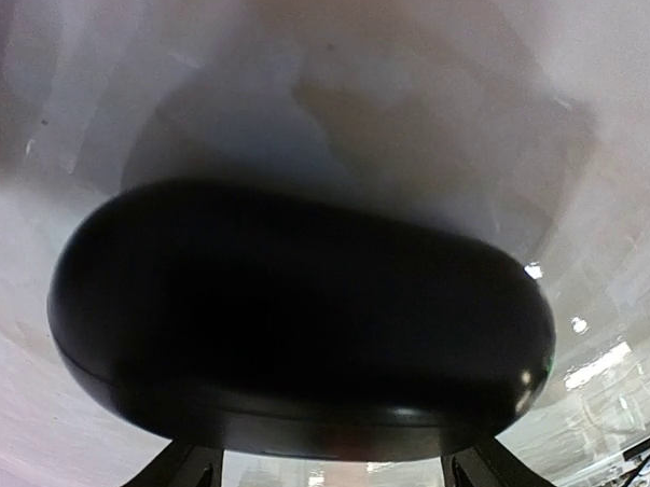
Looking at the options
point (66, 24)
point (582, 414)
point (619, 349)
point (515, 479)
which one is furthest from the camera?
point (582, 414)

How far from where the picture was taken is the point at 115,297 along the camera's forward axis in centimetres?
3.9

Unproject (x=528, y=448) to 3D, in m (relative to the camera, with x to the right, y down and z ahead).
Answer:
(0.097, 0.098, 0.138)

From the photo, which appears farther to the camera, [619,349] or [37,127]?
[619,349]

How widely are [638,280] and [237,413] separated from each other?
8.0cm

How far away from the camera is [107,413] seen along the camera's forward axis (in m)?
0.100

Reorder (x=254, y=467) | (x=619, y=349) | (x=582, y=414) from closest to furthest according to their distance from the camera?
(x=619, y=349) → (x=582, y=414) → (x=254, y=467)

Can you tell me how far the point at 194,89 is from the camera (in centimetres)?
3.5

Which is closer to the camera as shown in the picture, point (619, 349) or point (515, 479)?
point (515, 479)

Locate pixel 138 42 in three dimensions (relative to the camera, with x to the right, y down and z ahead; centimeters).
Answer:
(-2.0, -2.1, 3.1)

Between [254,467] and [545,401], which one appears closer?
[545,401]

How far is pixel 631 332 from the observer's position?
0.072 m

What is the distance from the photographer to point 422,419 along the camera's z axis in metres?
0.047

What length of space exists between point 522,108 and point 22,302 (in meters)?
0.097

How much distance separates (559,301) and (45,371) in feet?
0.436

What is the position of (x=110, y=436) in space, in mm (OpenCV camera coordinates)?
(-90, 81, 121)

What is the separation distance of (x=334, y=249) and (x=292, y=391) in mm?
18

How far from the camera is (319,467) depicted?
0.140 metres

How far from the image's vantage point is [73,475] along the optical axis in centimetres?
24.7

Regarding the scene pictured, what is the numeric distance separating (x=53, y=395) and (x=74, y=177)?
10.3cm

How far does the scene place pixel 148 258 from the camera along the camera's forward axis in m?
0.040

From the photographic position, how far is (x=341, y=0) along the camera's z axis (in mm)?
30
